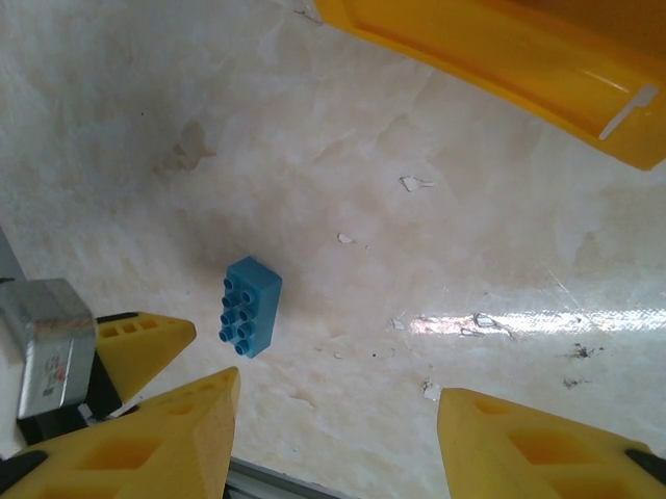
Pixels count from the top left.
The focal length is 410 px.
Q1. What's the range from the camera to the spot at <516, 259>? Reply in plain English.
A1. The depth of the spot at <516, 259> is 17.2 cm.

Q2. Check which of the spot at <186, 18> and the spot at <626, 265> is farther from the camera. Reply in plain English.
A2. Of the spot at <186, 18> and the spot at <626, 265>, the one sitting further away is the spot at <186, 18>.

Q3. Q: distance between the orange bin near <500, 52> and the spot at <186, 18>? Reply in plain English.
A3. The straight-line distance between the orange bin near <500, 52> and the spot at <186, 18> is 19.5 cm.

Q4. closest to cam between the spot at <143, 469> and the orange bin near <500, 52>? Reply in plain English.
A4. Of the spot at <143, 469> and the orange bin near <500, 52>, the camera is closer to the spot at <143, 469>.

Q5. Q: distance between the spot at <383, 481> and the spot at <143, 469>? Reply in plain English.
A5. From the spot at <383, 481> to the spot at <143, 469> it is 25.8 cm.

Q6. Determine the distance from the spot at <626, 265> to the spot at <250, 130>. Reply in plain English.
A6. Measured in 3D, the distance from the spot at <626, 265> to the spot at <250, 130> is 19.4 cm.

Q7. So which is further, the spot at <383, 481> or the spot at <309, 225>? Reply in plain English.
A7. Seen from the camera, of the spot at <383, 481> and the spot at <309, 225> the further one is the spot at <383, 481>.

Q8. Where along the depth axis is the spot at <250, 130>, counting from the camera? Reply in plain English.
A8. The spot at <250, 130> is at a depth of 23.6 cm.

